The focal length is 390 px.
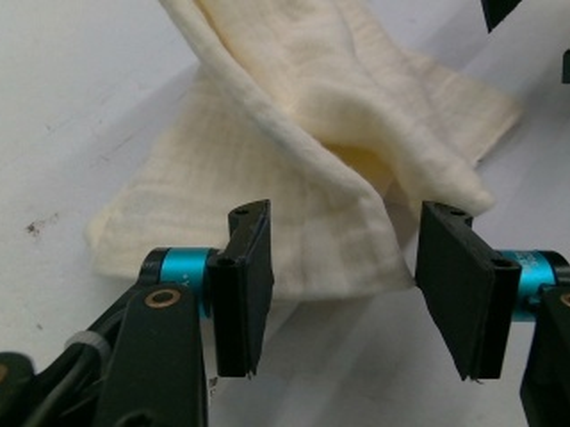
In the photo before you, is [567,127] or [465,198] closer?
[465,198]

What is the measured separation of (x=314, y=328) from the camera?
5.43 inches

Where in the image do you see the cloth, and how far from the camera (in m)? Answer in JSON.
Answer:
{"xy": [332, 134], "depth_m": 0.142}

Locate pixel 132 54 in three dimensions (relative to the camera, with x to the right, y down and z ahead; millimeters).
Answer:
(-88, -92, 228)

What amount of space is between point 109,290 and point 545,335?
0.14m

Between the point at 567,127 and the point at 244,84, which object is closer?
the point at 244,84

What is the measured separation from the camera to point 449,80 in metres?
0.20

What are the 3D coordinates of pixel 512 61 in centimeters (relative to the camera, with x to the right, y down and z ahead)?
(12.9, -8.7, 21.1)

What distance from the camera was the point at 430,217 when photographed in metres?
0.09

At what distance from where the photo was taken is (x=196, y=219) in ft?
0.50

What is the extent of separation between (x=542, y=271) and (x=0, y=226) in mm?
194

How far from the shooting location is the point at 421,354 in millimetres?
131

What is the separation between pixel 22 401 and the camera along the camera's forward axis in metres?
0.05

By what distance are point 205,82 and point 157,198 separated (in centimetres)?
7.1

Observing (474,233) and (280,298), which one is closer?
(474,233)

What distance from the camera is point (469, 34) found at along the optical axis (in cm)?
22.6

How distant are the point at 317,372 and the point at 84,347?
85mm

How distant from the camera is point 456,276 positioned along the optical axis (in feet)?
0.26
